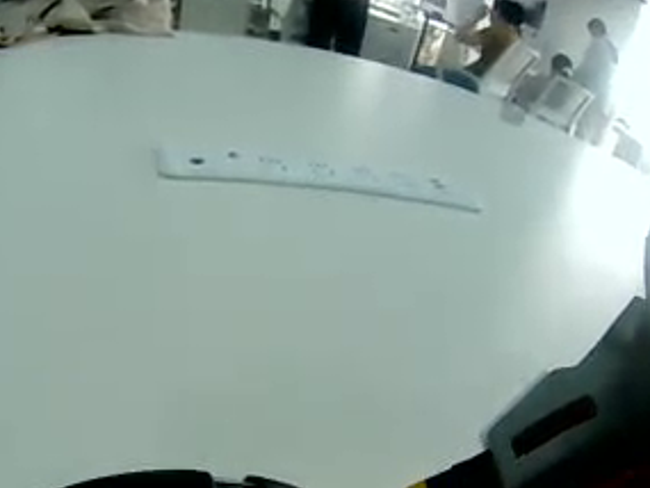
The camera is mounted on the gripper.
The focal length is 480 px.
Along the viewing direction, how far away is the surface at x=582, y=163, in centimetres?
About 91.8cm.
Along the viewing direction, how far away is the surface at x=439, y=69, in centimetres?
About 283.2cm.
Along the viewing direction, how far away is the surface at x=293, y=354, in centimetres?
About 22.6cm.
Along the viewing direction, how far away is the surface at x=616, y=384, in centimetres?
About 11.0cm.
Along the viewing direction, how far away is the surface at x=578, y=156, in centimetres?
About 95.6cm.
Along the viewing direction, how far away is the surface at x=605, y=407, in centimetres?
About 10.9cm.
